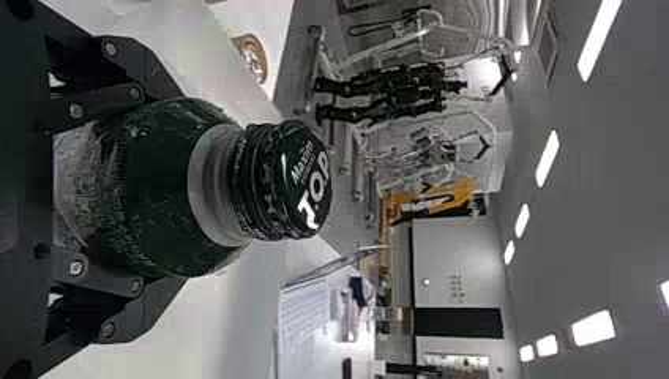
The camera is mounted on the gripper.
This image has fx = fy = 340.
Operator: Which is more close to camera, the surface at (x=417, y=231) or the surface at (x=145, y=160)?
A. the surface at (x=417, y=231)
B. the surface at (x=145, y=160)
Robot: B
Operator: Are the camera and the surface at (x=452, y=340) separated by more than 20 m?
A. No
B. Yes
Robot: A
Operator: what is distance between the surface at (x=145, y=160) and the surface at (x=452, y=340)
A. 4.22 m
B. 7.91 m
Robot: B
